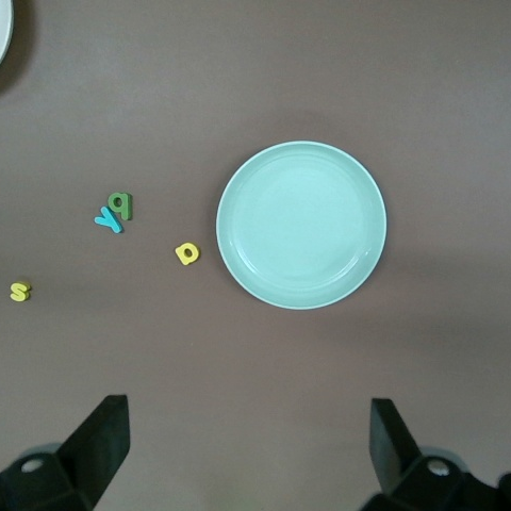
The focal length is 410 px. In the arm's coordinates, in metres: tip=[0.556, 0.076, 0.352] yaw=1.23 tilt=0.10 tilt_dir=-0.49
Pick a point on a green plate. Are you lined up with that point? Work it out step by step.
Green plate: pixel (302, 217)
Where the gripper would land: (272, 245)
Gap right in the picture ≈ 0.037 m
Gap up in the picture ≈ 0.034 m
Picture right, in the arm's axes = (cos(yaw), sin(yaw)) = (cos(1.23), sin(1.23)) = (0.334, 0.942)
Picture up, in the arm's axes = (-sin(yaw), cos(yaw)) = (-0.942, 0.334)
Move = gap right × picture right + gap up × picture up = 0.037 × (0.334, 0.942) + 0.034 × (-0.942, 0.334) = (-0.020, 0.046) m
New position = tip + move = (0.556, 0.076) + (-0.020, 0.046) = (0.536, 0.122) m
Distance to move = √((-0.020)² + 0.046²) = 0.050 m
Lined up (within 0.02 m)? 0.050 ≥ 0.02, so no
